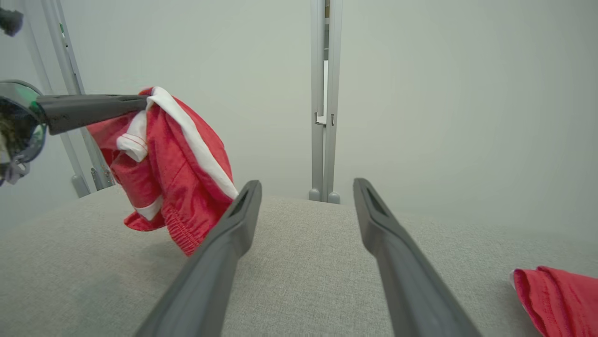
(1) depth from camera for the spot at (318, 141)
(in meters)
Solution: About 0.756 m from the camera.
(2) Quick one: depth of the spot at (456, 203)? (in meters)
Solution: That's 0.683 m.
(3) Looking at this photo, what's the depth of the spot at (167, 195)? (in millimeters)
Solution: I'd say 227 mm.
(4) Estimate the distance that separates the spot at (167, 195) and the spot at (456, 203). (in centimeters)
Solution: ~75.8 cm
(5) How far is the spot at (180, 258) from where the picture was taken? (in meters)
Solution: The spot at (180, 258) sits about 0.318 m away.
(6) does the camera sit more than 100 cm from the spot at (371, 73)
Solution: no
